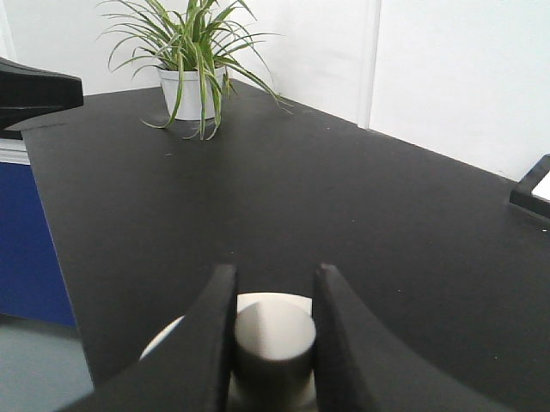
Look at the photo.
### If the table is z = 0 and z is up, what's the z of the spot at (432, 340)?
0 mm

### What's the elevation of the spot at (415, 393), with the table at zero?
267 mm

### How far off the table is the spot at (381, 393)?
265 mm

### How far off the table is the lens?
327 mm

